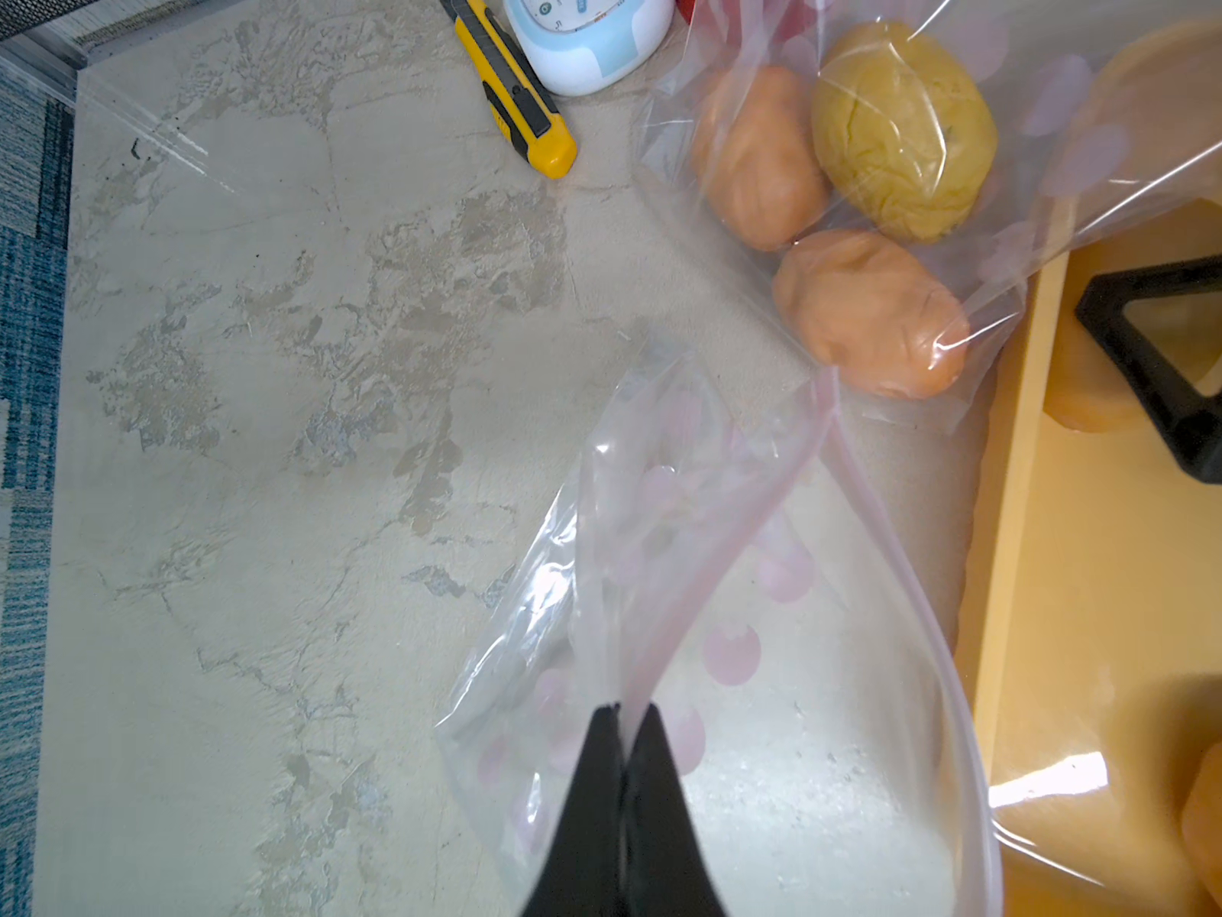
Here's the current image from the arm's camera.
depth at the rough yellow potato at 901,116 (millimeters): 198
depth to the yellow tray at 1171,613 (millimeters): 230
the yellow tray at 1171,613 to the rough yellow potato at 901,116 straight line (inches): 9
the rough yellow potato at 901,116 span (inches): 3
